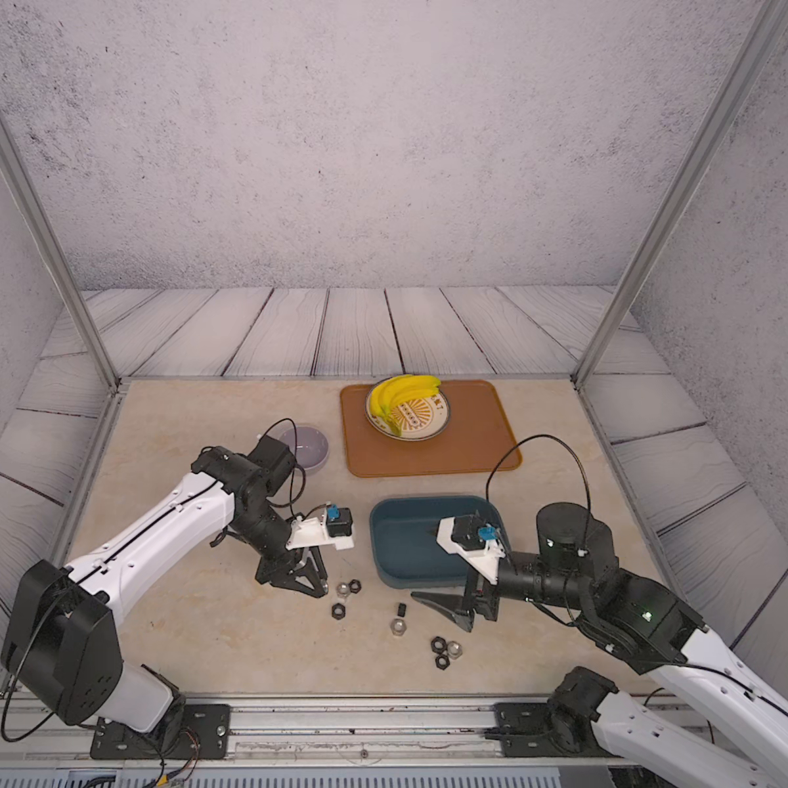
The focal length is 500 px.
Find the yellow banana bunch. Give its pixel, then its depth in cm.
(386, 394), 111.7 cm
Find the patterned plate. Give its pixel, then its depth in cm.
(411, 408), 116.3 cm
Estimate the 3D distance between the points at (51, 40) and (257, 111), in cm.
31.6
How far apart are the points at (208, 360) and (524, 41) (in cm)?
87.5
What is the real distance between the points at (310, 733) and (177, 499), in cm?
47.3
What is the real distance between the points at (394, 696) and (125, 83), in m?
1.067
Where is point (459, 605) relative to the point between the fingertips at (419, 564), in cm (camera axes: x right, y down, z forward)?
2.9, 1.9, -9.1
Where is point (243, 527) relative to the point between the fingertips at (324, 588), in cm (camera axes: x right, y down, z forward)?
-10.8, -10.4, -7.0
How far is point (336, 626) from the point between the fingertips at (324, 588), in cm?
17.3
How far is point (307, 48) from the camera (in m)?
0.757
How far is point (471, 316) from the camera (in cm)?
113.9
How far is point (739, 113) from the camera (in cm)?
79.5
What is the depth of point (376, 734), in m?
0.756
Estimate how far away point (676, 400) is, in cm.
94.6
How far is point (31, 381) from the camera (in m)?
0.936
